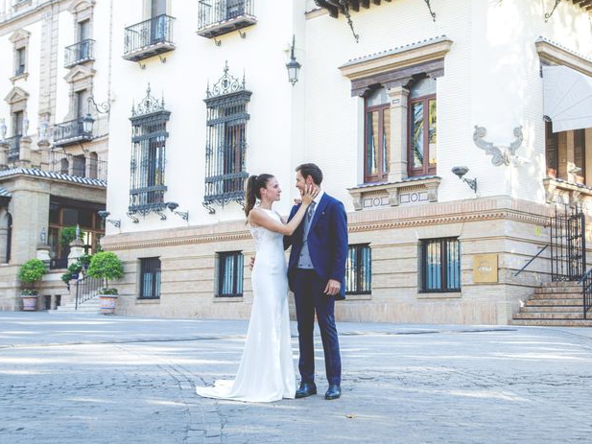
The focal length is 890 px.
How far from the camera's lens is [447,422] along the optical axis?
6131 mm

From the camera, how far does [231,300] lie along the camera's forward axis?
88.0 feet

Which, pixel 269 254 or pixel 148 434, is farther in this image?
pixel 269 254

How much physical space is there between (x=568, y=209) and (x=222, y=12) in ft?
40.3

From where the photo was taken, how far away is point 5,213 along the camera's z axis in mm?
36819

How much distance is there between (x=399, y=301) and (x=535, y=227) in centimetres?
385

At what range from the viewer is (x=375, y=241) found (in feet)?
76.6

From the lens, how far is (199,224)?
92.5 feet

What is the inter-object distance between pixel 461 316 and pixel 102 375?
13.7 metres

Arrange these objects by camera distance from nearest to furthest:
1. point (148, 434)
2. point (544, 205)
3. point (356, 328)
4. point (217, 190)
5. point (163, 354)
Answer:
point (148, 434) < point (163, 354) < point (356, 328) < point (544, 205) < point (217, 190)

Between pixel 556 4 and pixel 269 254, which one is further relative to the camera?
pixel 556 4

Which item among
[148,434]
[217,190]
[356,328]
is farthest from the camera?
[217,190]

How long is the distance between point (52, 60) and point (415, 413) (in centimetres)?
3591

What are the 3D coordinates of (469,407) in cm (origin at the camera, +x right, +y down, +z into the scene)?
(134, 143, 685)

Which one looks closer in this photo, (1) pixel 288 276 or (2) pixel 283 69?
(1) pixel 288 276

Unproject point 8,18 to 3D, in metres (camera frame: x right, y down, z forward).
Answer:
(-13.67, -9.66, 42.09)

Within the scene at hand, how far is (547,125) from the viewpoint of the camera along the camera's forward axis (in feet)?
75.7

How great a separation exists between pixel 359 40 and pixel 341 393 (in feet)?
60.3

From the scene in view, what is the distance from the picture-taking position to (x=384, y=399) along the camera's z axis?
23.8 ft

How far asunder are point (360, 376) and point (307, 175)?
2417 mm

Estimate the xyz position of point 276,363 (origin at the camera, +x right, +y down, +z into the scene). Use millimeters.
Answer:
(-161, 1189, 7428)

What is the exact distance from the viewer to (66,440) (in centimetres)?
533

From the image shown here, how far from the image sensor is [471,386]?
807cm
